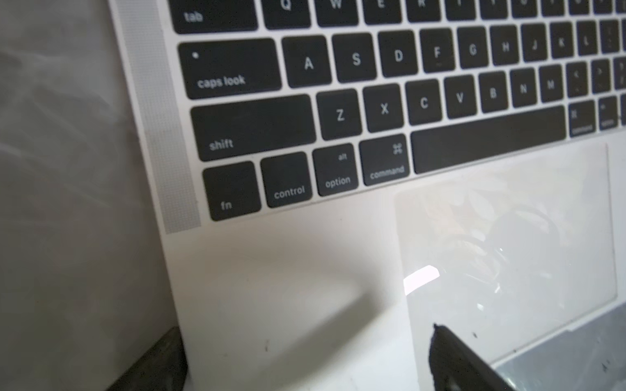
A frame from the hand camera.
does the surface at x=517, y=291 exceed 7 centimetres in distance from the camera
yes
From the surface at x=582, y=102, how far is the surface at x=151, y=36 (centimetres)?
19.6 centimetres
Find the depth of the surface at x=615, y=310. Measure in centimetres.
17.9 centimetres
Tell me the distance between the surface at x=387, y=223 and the surface at x=202, y=309. Measure in centimetres.
7.3 centimetres
